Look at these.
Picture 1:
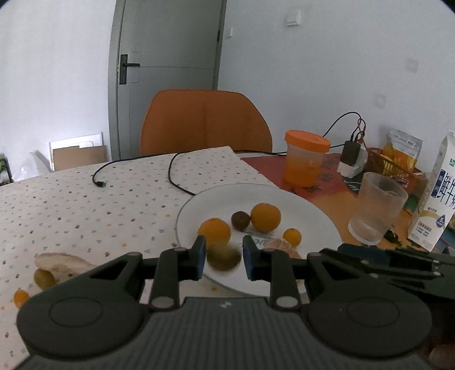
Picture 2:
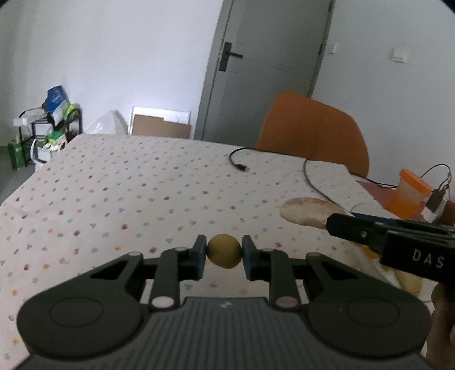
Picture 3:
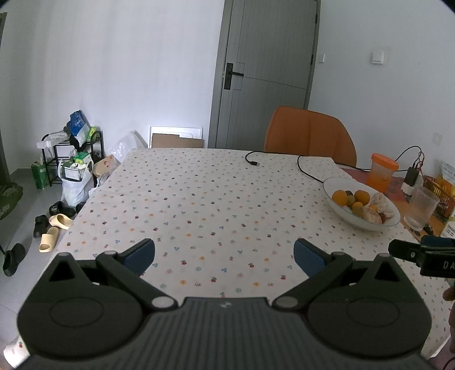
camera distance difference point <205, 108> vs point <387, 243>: 55.0 inches.
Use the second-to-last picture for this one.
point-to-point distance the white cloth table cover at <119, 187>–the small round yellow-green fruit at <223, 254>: 8.1 inches.
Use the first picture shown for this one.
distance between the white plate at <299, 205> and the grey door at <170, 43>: 62.9 inches.
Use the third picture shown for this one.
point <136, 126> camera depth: 67.0 inches.
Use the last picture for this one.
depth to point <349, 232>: 14.1 inches.
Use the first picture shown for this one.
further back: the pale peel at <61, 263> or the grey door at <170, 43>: The grey door.
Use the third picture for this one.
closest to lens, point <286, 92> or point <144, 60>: Point <144, 60>.
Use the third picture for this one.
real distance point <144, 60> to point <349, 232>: 72.4 inches.
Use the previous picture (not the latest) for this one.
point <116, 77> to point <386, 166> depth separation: 16.9 inches.
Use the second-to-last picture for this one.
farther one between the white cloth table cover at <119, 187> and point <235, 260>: The white cloth table cover at <119, 187>.
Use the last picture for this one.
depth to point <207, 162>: 22.5 inches.
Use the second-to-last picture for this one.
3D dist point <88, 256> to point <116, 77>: 64.0 inches.
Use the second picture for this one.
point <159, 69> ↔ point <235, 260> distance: 63.3 inches.
